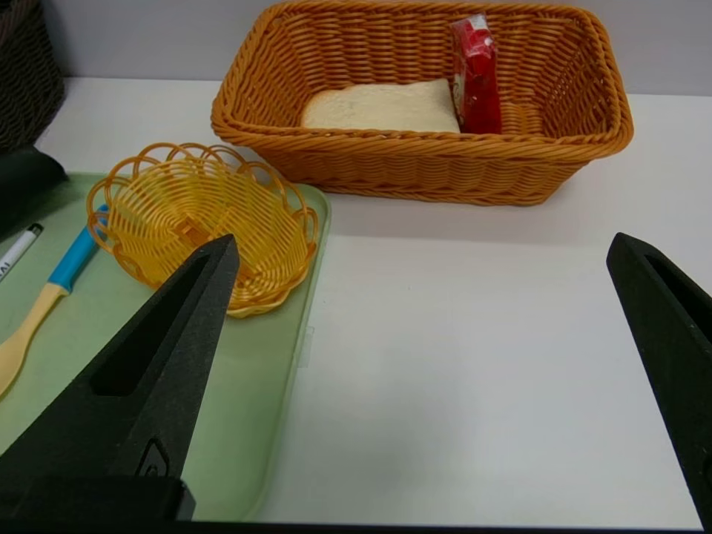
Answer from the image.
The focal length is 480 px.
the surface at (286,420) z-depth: 0.296 meters.
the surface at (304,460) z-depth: 0.280 meters.
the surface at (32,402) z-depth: 0.315 meters.
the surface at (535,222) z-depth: 0.380 meters.
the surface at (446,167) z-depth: 0.346 meters.
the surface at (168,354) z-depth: 0.087 meters.
